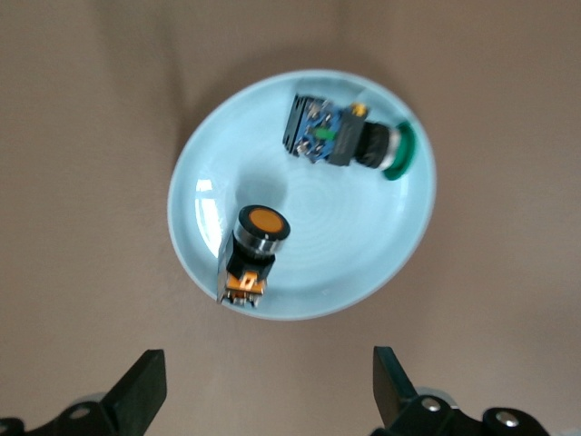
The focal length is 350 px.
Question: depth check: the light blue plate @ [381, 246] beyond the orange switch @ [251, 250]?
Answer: yes

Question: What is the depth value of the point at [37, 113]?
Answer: 19.6 cm

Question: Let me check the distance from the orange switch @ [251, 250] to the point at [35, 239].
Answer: 14.4 cm

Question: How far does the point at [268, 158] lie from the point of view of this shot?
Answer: 23.5 cm

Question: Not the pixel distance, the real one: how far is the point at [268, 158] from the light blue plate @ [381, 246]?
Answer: 12.1 cm

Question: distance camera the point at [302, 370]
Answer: 34.5 cm

